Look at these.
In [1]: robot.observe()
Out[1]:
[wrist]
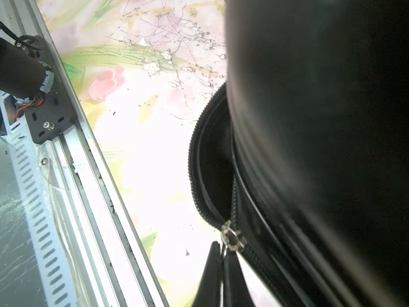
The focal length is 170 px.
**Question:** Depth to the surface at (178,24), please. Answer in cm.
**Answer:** 28 cm, roughly.

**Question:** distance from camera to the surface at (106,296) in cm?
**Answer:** 22 cm.

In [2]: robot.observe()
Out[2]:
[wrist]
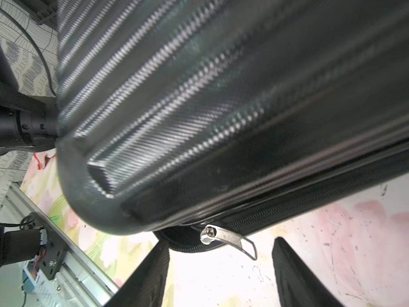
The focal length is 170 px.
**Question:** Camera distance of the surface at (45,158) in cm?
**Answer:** Roughly 55 cm from the viewpoint.

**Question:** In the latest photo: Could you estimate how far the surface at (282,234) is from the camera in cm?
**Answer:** 22 cm.

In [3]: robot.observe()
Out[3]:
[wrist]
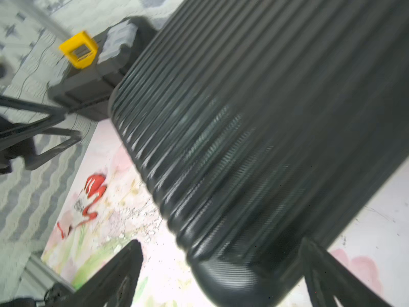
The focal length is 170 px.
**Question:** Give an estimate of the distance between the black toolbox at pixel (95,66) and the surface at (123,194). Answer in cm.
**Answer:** Around 36 cm.

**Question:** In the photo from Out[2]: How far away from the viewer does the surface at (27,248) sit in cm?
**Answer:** 42 cm from the camera.

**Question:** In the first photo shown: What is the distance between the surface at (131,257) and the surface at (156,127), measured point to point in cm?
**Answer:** I get 16 cm.

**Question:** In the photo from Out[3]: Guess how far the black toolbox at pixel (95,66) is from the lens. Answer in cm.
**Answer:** 52 cm from the camera.

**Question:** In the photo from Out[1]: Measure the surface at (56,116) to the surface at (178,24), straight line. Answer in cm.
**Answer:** About 23 cm apart.

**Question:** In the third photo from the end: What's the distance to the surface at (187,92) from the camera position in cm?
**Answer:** The camera is 25 cm from the surface at (187,92).

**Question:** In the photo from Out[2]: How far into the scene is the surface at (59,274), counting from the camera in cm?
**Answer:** About 40 cm from the camera.

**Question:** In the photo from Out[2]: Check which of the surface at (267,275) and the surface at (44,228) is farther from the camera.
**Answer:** It would be the surface at (44,228).

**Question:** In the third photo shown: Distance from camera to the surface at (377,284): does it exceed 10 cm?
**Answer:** Yep.

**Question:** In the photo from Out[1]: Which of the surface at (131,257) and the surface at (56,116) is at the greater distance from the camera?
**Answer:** It would be the surface at (56,116).

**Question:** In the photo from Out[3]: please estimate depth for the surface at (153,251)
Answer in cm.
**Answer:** The depth is 43 cm.

